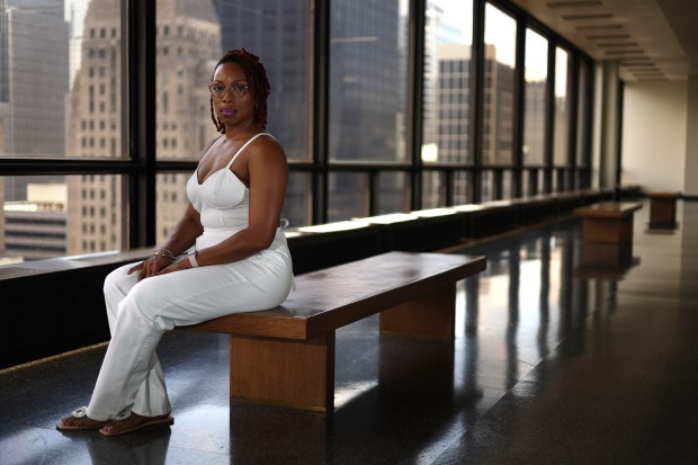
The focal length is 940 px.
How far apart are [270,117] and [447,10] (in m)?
5.26

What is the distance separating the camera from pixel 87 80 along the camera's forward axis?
18.3 ft

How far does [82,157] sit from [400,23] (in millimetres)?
5806

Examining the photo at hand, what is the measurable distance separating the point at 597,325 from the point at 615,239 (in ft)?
19.9

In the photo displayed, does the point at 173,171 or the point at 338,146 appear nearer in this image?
the point at 173,171

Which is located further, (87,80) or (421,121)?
(421,121)

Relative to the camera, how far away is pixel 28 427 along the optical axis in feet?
10.8

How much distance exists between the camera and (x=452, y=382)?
408 cm

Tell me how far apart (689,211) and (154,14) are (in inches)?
661

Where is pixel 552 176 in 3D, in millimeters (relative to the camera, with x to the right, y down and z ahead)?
(4068, -1127, 18828)

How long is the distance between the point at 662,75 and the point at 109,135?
857 inches

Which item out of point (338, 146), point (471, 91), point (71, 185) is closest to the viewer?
point (71, 185)

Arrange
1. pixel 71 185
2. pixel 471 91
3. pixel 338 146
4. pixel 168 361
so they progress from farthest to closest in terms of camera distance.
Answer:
pixel 471 91, pixel 338 146, pixel 71 185, pixel 168 361

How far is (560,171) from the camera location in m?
19.8

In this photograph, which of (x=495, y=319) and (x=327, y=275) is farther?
(x=495, y=319)

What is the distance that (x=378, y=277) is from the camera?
14.3ft

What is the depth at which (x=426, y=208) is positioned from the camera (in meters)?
11.4

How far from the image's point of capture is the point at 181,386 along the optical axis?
3908 mm

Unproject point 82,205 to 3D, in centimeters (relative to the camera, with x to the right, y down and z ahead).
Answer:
(-155, -16, 548)

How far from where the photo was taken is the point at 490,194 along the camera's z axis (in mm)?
14516

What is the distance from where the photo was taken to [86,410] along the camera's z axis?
326 centimetres

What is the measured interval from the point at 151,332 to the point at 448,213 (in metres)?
7.77

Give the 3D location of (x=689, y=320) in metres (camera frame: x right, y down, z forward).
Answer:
(2.11, 0.54, 5.83)
